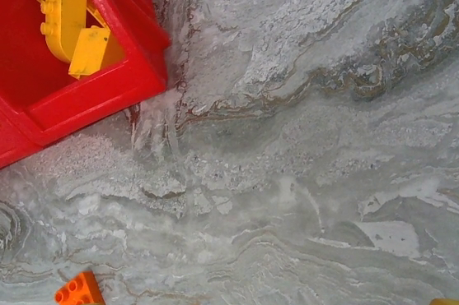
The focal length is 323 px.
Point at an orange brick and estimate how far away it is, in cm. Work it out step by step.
Position in the image: (79, 289)
Opposite edges: (56, 293), (98, 287)
Apparent span = sqrt((98 - 56)**2 + (293 - 287)**2) = 42 px
Physical span ~ 3.2 cm
Distance = focal length * physical span / apparent span = 323 * 3.2 / 42 = 24.6 cm
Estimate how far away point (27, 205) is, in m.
0.291
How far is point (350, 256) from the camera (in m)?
0.190
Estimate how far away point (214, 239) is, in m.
0.222
